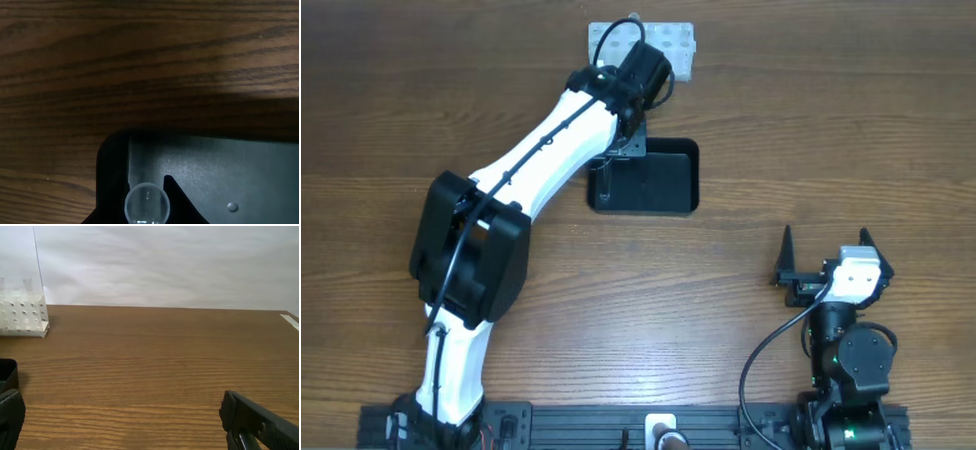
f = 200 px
| the rack at 1,317 forward offset from the gripper tips along the gripper's pointing direction (cm) | 30.8 |
| the rack at 1,317 lateral side relative to the gripper | left |
